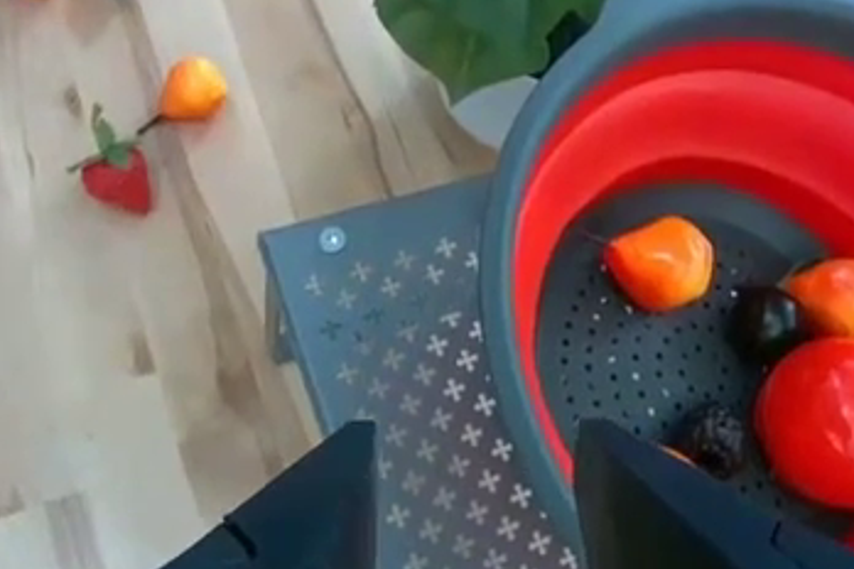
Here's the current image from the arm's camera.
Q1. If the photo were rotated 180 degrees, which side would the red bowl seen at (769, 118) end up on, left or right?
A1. left

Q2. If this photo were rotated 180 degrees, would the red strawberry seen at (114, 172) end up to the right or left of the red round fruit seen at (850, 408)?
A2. right

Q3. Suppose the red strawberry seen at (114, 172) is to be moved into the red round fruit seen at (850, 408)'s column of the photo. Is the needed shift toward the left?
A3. no

